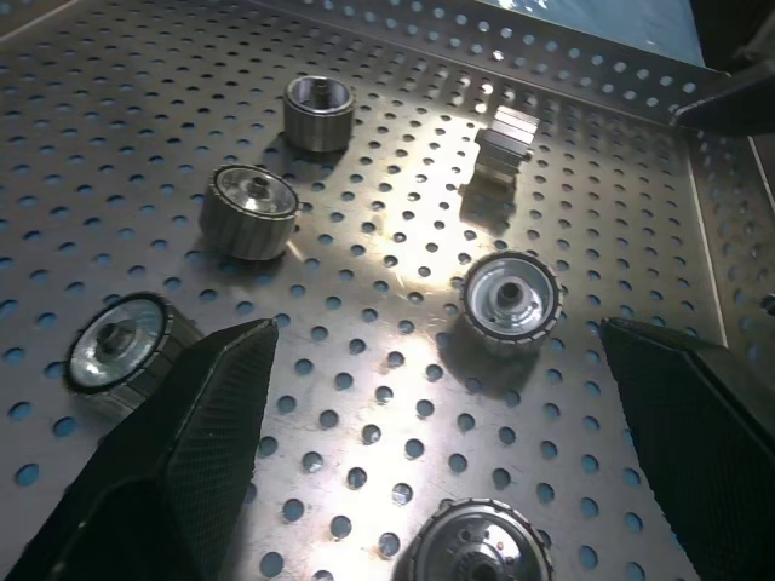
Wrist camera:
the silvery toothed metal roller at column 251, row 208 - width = 34 mm
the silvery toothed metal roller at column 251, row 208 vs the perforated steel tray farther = the perforated steel tray
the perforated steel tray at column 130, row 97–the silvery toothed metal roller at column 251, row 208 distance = 125 mm
